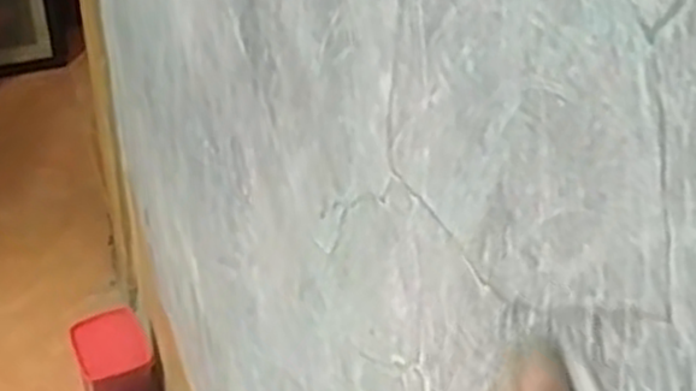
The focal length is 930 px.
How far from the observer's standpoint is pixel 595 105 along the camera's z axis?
0.806 ft

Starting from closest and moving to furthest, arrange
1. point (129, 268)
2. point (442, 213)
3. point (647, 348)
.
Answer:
point (647, 348)
point (442, 213)
point (129, 268)

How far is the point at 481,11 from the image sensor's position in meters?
0.293

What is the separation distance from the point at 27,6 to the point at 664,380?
2446 mm

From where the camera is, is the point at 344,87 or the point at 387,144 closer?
the point at 387,144

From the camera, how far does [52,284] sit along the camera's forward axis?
1.852m

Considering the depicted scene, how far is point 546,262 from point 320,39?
192mm

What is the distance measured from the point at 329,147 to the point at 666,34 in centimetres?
25.2

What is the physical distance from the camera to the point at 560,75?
25.6 centimetres

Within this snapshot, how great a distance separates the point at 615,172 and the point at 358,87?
17.6 cm

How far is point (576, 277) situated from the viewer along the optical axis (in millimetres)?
270

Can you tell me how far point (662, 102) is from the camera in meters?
0.221

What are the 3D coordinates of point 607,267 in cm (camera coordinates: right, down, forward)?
(6.8, 2.0, 25.5)

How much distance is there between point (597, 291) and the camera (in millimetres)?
261

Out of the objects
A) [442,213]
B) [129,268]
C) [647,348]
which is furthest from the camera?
[129,268]

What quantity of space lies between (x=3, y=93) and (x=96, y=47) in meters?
0.960

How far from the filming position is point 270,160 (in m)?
0.570

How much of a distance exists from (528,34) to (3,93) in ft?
7.503

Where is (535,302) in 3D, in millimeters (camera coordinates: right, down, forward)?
(57, 33, 293)

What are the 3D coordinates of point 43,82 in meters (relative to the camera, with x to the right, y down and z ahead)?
(-0.799, -0.298, 2.387)

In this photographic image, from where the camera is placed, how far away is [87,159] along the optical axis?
2.167m

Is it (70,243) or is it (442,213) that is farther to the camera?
(70,243)

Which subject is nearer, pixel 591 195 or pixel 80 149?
pixel 591 195
